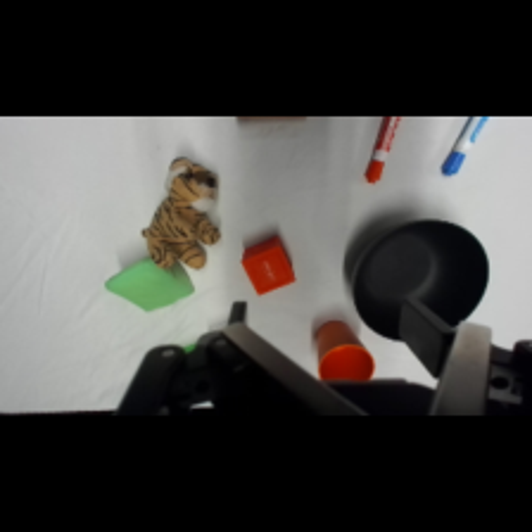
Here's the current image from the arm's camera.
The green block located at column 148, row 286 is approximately 0.092 m in width.
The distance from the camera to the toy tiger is 0.345 m.
